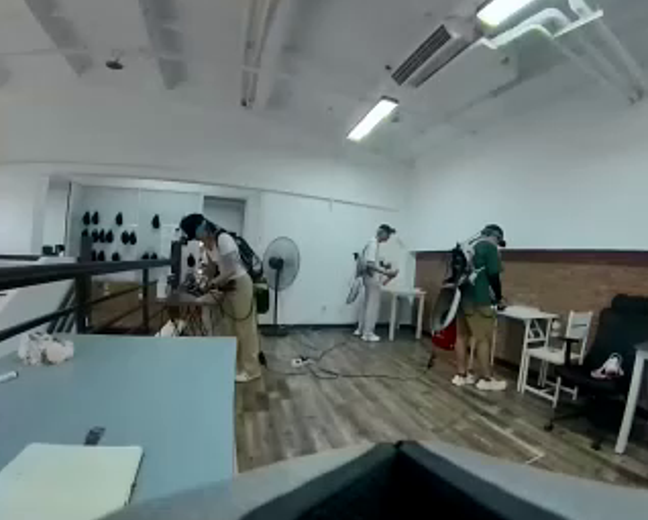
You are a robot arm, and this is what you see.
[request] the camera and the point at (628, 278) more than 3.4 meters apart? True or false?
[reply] False
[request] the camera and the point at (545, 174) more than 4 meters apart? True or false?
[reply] False
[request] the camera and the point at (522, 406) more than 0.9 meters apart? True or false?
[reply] True
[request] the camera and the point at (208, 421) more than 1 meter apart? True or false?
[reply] False
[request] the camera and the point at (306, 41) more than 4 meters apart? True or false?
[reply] False
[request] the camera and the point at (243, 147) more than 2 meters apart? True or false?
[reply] True
